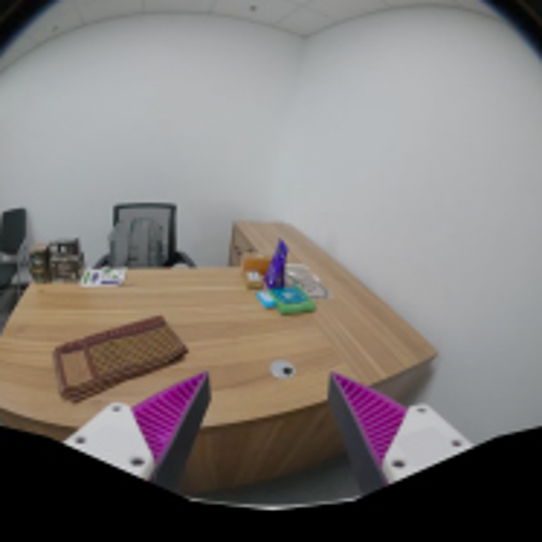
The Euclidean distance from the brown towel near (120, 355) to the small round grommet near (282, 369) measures 0.433 meters.
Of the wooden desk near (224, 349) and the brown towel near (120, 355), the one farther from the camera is the wooden desk.
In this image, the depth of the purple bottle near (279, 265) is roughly 0.976 meters.
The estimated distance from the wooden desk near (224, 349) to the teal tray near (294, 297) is 0.375 meters.
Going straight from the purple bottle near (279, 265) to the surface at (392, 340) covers 0.526 meters.
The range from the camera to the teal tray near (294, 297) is 0.957 meters.
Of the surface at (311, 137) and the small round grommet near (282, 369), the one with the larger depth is the surface at (311, 137).
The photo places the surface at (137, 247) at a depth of 1.272 meters.
